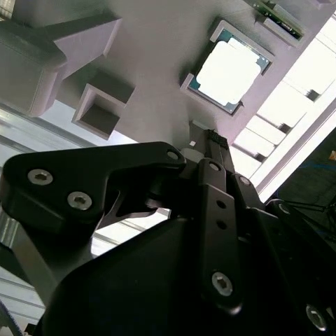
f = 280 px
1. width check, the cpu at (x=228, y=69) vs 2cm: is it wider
Yes.
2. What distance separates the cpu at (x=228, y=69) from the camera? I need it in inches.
Approximately 9.0in.
